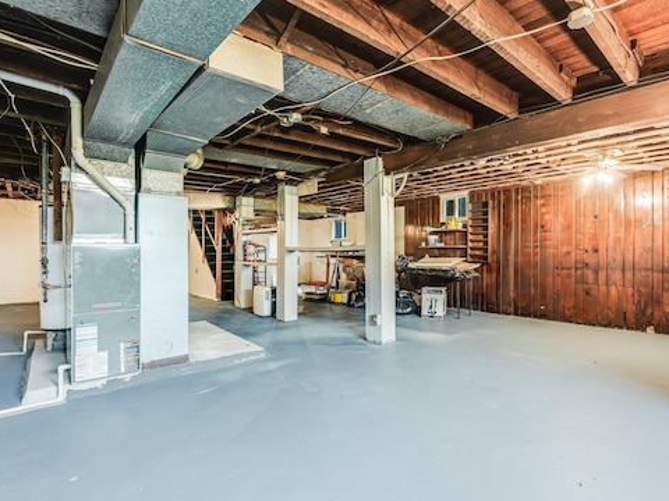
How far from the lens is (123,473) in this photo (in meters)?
1.89

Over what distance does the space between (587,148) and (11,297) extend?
11146 millimetres

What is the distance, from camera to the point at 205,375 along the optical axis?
3.38 m

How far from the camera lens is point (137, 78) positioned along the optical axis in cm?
203

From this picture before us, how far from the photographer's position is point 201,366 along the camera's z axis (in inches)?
138

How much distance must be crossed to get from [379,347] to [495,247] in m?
3.74

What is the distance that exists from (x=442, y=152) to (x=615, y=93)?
163 centimetres

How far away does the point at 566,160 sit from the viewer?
15.4ft

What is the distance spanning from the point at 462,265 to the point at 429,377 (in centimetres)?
349

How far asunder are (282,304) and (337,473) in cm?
433

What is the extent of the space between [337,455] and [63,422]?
1.87m

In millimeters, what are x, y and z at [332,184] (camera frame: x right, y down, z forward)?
(-16, -1086, 6004)

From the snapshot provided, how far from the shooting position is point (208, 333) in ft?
15.3

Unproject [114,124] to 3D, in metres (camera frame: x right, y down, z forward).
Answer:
(-1.57, -0.90, 2.70)

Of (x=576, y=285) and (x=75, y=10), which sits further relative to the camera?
(x=576, y=285)

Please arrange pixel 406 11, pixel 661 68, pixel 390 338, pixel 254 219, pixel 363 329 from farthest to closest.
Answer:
pixel 254 219 > pixel 363 329 > pixel 390 338 > pixel 661 68 > pixel 406 11

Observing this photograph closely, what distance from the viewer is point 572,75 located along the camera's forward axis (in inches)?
118

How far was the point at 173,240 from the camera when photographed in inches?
139

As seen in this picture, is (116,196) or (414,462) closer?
(414,462)

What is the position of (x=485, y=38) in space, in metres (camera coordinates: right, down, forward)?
(0.89, -1.24, 2.09)

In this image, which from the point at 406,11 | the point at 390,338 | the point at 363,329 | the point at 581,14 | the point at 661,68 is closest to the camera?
the point at 581,14

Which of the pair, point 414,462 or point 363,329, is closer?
point 414,462

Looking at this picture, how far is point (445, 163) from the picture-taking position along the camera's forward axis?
4140 millimetres
